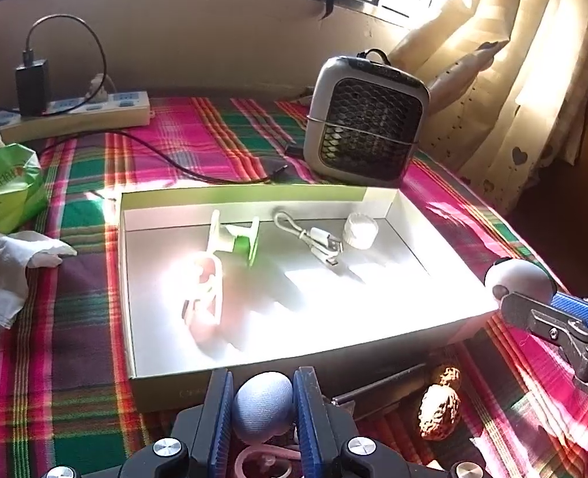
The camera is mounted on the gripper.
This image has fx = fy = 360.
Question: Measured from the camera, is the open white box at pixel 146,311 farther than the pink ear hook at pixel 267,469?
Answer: yes

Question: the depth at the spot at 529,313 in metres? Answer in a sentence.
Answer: The camera sees the spot at 529,313 at a depth of 0.159 m.

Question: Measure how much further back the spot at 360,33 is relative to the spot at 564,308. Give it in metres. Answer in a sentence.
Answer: With the spot at 564,308 set to zero depth, the spot at 360,33 sits at 0.451 m.

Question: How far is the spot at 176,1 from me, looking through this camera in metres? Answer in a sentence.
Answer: In this image, the depth of the spot at 176,1 is roughly 0.461 m.

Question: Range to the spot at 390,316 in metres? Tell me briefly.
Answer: The depth at the spot at 390,316 is 0.241 m.

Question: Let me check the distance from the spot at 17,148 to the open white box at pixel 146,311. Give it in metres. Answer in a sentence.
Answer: The segment joining the spot at 17,148 and the open white box at pixel 146,311 has a length of 0.193 m.

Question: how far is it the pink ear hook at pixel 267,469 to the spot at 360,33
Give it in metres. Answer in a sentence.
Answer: The estimated distance from the spot at 360,33 to the pink ear hook at pixel 267,469 is 0.724 m.

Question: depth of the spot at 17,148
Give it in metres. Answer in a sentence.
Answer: Measured from the camera, the spot at 17,148 is 0.226 m away.

